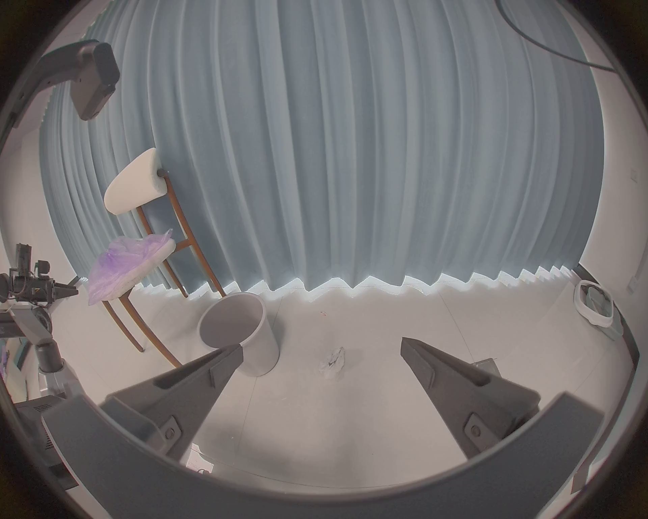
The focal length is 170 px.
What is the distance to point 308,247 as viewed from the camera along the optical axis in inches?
30.84

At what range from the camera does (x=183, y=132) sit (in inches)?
19.59

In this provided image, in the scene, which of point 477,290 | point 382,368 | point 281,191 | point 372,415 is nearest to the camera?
point 372,415

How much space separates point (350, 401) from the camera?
0.444m

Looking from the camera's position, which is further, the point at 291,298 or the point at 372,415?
the point at 291,298

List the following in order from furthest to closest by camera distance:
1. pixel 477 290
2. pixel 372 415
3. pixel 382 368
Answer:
pixel 477 290, pixel 382 368, pixel 372 415

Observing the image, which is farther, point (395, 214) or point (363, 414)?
point (395, 214)

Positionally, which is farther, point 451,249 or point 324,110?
point 451,249

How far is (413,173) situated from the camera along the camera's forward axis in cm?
54.9

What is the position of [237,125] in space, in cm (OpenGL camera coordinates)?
(-30.4, 48.0, -48.8)

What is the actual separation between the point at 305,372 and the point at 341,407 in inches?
6.50

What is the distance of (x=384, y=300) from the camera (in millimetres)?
784

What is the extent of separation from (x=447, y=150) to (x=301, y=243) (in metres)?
0.688

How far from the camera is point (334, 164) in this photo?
1.793ft

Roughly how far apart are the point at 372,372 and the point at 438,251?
2.025ft

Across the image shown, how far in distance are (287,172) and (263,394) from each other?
76.6 centimetres

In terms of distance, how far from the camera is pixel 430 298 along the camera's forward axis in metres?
0.765

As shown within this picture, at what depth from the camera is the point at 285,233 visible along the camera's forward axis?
781 mm

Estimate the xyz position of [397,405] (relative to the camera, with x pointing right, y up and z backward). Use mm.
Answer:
(231, -448, -416)

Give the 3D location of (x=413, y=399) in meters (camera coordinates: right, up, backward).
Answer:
(0.290, -0.442, -0.424)

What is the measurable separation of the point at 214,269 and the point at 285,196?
53.2cm

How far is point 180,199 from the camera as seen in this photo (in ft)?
2.073

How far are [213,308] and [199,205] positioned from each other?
0.451 m
